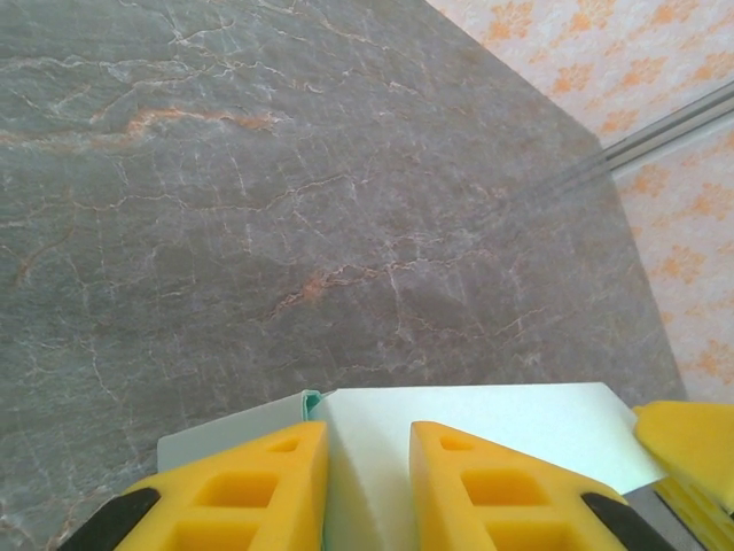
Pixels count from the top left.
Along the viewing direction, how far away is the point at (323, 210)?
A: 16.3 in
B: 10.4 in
B
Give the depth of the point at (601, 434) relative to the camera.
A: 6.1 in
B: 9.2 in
A
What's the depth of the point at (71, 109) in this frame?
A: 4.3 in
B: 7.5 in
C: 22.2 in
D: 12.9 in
B
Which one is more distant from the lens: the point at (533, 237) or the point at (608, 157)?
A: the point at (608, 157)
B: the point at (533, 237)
A
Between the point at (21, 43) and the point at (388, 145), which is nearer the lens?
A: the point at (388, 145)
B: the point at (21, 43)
B
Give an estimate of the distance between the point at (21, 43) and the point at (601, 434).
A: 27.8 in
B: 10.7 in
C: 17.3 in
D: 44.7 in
B
